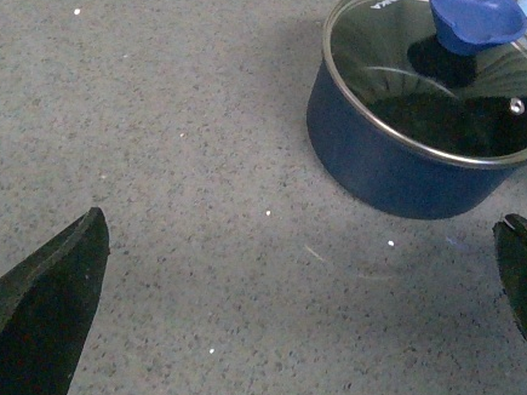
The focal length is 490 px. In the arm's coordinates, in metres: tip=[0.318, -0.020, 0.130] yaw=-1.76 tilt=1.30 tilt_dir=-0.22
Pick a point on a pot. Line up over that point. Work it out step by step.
Pot: at (407, 138)
Where the gripper would land: below the picture
Error right in the picture ~ 0.097 m
Error up in the picture ~ 0.136 m
Picture right, in the arm's axes = (cos(yaw), sin(yaw)) = (cos(-1.76), sin(-1.76)) = (-0.188, -0.982)
Picture up, in the arm's axes = (-sin(yaw), cos(yaw)) = (0.982, -0.188)
Move = error right * picture right + error up * picture up = 0.097 * (-0.188, -0.982) + 0.136 * (0.982, -0.188) = (0.115, -0.121) m
Target = tip + move = (0.318, -0.020) + (0.115, -0.121) = (0.433, -0.141) m
Distance to move = sqrt(0.115**2 + (-0.121)**2) = 0.167 m
Lined up to begin with (within 0.02 m)? 0.167 >= 0.02, so no
